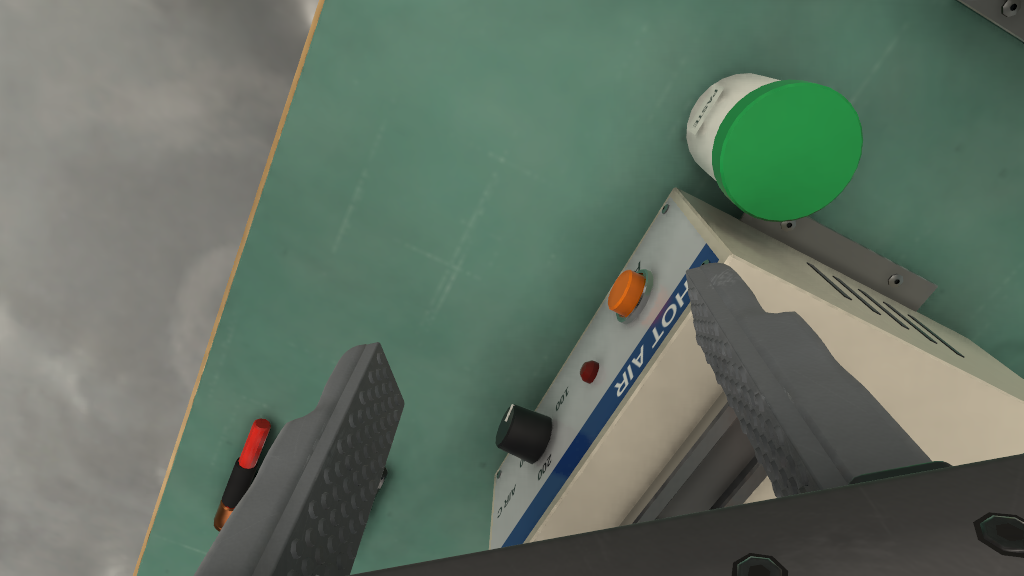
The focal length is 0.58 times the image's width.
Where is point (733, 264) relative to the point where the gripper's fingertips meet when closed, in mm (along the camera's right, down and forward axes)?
(78, -22, 76)

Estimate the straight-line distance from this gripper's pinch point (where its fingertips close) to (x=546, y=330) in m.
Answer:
0.204

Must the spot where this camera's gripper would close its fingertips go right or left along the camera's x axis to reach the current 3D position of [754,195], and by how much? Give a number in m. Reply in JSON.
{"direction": "right", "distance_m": 0.094}

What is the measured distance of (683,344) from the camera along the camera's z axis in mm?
243

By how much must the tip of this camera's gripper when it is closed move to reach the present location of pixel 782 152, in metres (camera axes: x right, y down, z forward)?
(0.102, -0.067, 0.089)

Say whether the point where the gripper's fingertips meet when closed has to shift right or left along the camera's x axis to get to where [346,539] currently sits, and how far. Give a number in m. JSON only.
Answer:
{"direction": "left", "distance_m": 0.037}

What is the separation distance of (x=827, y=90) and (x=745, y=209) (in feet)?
0.174

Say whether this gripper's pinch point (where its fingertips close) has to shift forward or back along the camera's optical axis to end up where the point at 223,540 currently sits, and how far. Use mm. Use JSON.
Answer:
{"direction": "back", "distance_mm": 54}

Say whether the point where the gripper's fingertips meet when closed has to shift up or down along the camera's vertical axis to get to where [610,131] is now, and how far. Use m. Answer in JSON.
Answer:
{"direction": "up", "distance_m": 0.093}

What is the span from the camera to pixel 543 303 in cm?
34.8

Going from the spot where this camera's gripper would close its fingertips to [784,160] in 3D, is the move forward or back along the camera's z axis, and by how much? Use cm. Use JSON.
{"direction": "forward", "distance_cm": 9.0}

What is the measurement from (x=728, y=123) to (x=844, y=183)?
0.054 meters

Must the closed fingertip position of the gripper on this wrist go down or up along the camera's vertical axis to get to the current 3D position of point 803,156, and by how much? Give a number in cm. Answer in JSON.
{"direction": "up", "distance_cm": 6.6}

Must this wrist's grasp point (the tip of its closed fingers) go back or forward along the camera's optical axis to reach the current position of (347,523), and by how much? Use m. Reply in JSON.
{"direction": "back", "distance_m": 0.037}

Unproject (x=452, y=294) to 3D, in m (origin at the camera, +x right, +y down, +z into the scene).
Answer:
(-0.034, 0.004, 0.348)

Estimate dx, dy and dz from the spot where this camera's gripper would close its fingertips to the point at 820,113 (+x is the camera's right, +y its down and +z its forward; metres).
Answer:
(0.114, -0.081, 0.082)

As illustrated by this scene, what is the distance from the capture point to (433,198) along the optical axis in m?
0.324

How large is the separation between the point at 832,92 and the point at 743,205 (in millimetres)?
52

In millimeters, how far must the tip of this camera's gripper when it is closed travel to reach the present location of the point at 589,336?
192

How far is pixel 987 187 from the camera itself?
0.314m
